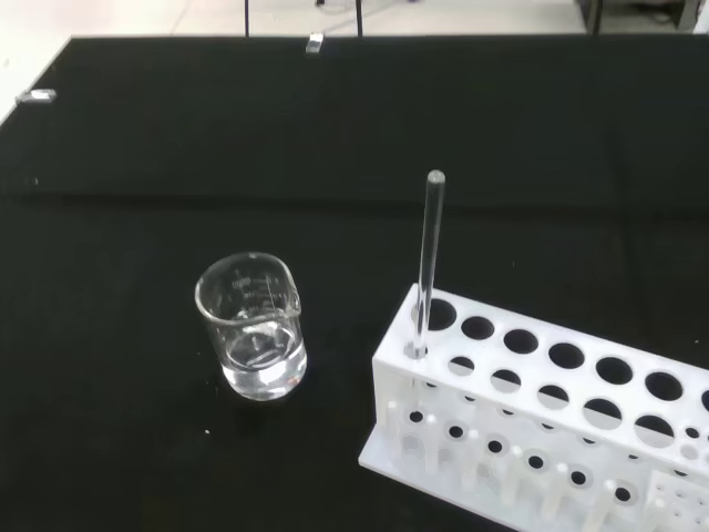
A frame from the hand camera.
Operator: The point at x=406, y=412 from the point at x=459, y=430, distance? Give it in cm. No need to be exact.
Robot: roughly 4 cm
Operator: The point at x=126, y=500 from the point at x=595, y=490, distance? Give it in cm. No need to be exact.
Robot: roughly 31 cm
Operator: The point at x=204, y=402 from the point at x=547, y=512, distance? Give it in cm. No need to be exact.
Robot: roughly 26 cm
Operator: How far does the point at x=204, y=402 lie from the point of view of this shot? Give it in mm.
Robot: roughly 519 mm
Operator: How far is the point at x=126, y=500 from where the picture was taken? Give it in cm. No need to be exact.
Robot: roughly 47 cm
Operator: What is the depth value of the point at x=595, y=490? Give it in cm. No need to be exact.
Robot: roughly 44 cm
